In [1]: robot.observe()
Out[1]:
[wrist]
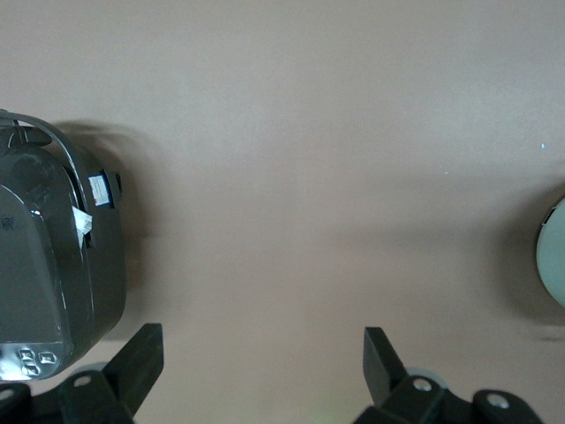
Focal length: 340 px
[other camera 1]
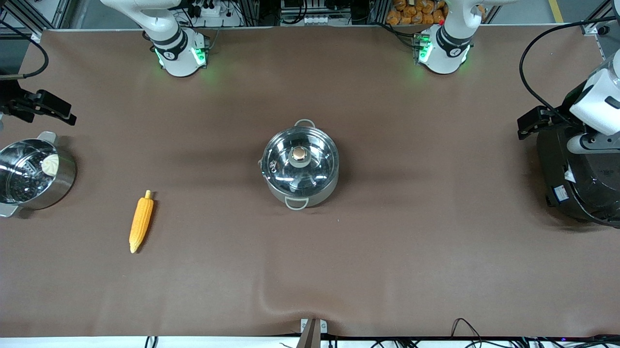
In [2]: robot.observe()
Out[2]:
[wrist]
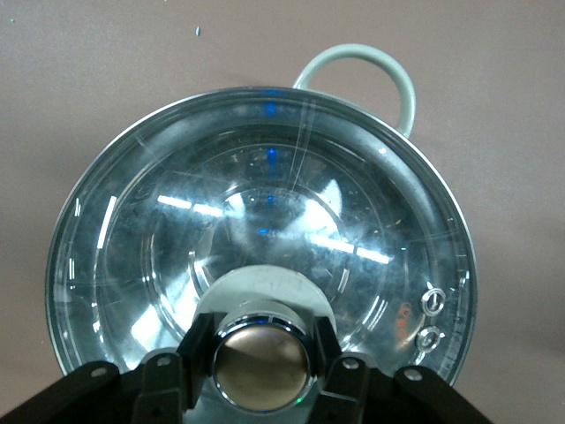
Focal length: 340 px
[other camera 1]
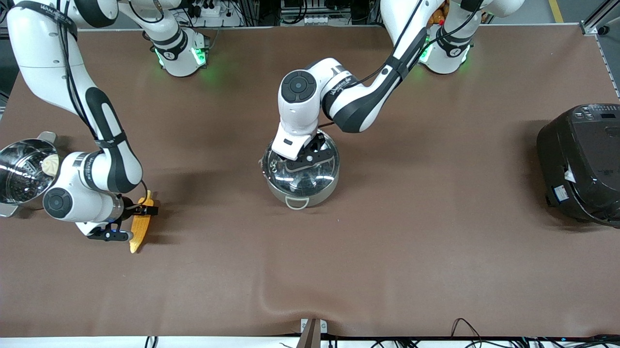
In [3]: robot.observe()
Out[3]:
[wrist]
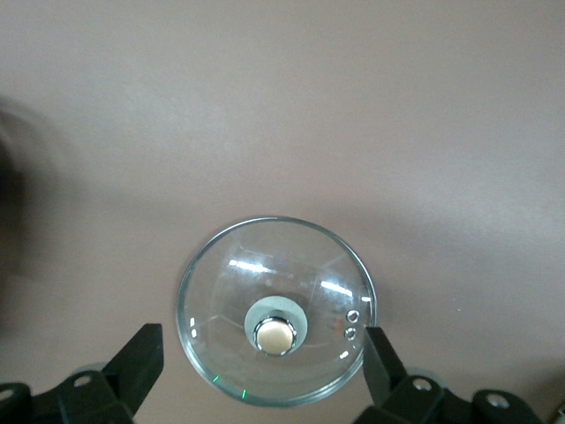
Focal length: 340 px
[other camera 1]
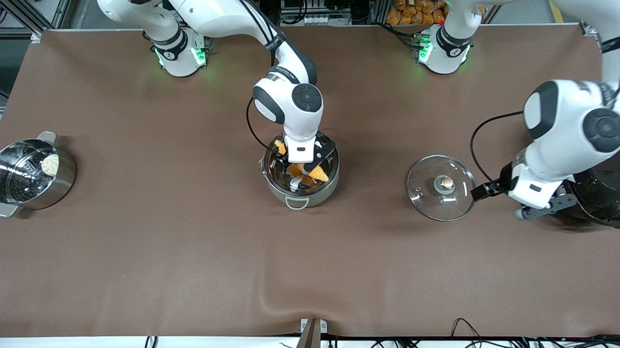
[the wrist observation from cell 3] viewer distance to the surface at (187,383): 42.8 centimeters.
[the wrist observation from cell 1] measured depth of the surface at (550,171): 55.9 centimeters.
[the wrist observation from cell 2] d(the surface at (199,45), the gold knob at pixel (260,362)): 26.8 centimeters.
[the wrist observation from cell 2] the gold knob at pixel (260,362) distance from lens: 13.3 centimeters.
